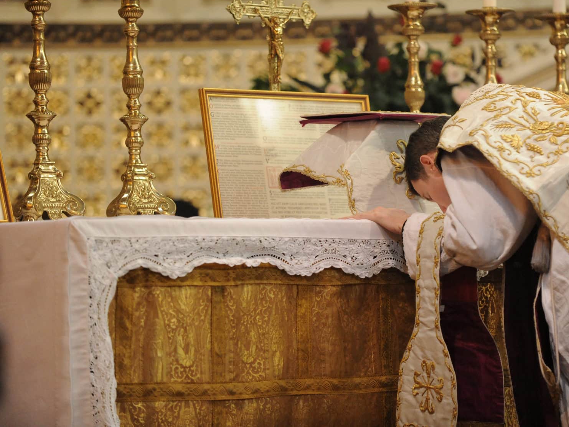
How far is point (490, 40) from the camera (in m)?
7.336
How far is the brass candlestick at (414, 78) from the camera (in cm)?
704.3
